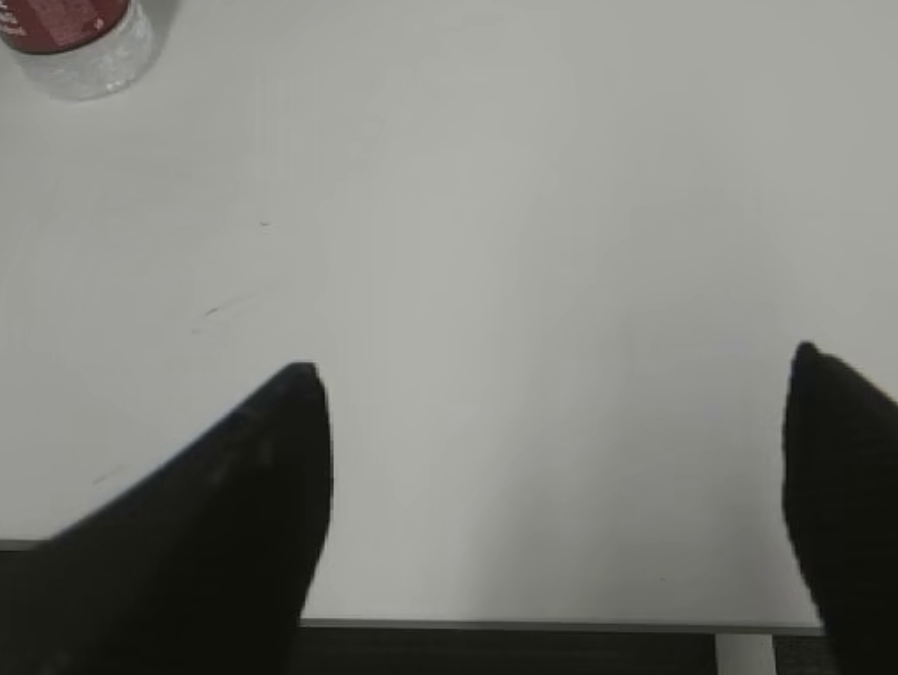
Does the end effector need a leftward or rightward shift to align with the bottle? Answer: For the bottle, it's left.
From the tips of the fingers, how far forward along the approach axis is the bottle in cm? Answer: 30.4 cm more.
